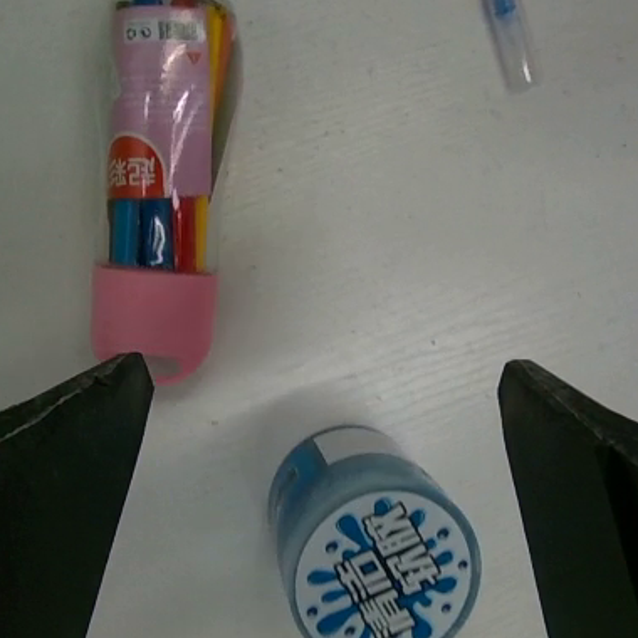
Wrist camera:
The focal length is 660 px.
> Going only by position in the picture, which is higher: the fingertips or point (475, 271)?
point (475, 271)
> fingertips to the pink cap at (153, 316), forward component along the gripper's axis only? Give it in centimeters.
5.1
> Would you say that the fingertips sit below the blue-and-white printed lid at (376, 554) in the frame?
no
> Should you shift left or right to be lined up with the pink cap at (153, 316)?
left
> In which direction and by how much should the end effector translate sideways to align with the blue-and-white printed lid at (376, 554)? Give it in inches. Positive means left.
-0.6
